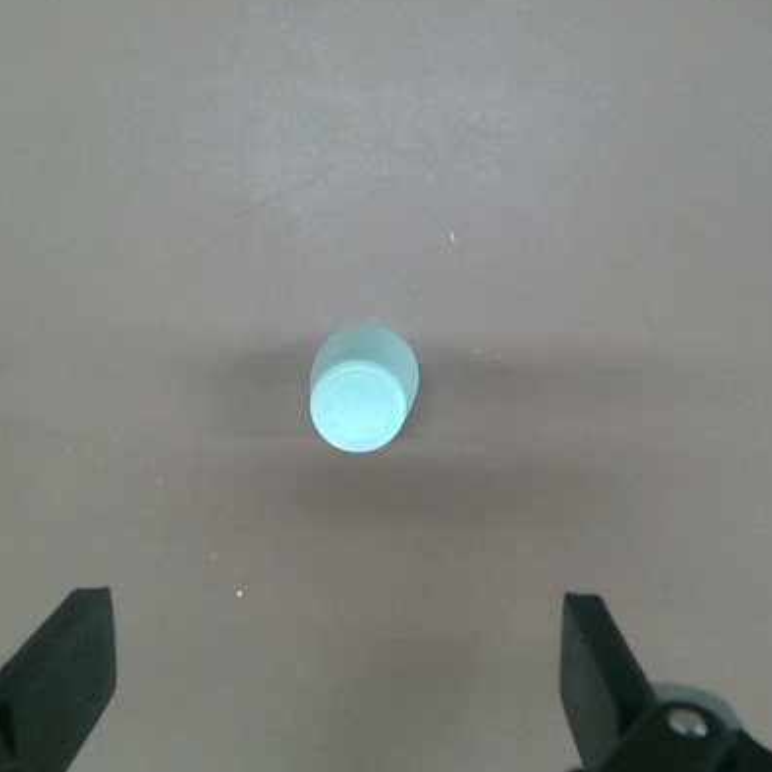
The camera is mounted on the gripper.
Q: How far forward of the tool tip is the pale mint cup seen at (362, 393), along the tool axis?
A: Approx. 28.1 centimetres.
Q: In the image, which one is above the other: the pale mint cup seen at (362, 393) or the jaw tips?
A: The pale mint cup seen at (362, 393).
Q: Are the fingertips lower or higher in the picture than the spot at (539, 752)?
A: Higher.
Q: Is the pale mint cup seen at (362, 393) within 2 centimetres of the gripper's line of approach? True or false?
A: True
